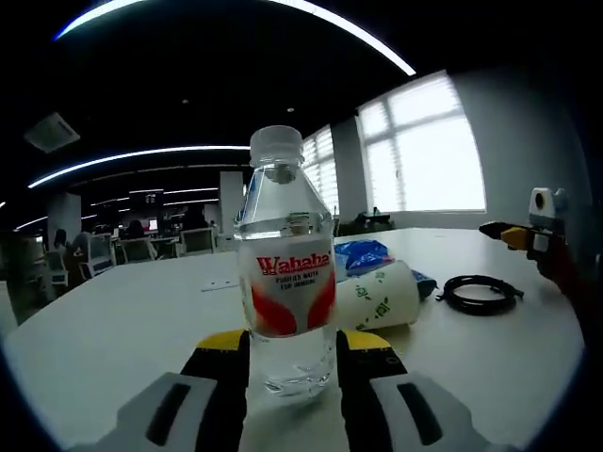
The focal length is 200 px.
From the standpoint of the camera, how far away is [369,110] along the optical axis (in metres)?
2.607

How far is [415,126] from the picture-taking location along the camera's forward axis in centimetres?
202.0

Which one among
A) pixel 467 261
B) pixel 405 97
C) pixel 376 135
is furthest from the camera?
pixel 376 135

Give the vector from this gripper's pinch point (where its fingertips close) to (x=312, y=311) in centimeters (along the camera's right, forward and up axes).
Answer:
(0.8, -3.9, 1.7)

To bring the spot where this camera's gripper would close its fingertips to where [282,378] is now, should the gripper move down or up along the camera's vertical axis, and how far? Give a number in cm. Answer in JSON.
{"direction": "down", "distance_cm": 2.6}

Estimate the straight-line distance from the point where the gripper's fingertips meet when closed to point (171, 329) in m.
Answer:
0.209

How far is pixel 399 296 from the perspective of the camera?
0.588 ft

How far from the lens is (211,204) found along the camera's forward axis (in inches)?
195.00

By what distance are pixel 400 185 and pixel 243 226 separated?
9.264 feet

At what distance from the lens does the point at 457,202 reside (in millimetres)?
1763

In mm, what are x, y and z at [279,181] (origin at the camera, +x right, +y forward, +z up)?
(-10, 88, 25)

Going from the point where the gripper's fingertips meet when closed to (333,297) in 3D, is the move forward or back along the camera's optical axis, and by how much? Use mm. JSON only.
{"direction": "back", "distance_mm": 30}

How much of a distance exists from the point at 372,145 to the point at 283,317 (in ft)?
10.569

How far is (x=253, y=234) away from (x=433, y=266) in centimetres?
48.9

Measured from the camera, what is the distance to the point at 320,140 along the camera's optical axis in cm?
376.5

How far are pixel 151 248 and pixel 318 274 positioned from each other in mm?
2741

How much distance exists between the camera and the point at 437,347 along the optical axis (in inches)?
5.65

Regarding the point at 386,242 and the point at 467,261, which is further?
the point at 386,242

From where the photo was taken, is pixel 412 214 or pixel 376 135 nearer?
pixel 412 214

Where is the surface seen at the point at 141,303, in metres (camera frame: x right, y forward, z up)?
(-0.306, 0.276, -0.129)

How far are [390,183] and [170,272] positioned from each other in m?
2.812

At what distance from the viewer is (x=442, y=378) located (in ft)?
0.331

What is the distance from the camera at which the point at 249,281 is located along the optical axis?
0.085m

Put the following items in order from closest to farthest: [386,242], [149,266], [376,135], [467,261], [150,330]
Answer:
1. [150,330]
2. [467,261]
3. [149,266]
4. [386,242]
5. [376,135]

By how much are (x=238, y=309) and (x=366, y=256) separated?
0.962ft

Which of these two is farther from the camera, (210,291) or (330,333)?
(210,291)

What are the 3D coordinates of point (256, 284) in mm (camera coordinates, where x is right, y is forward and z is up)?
(-19, 83, -21)
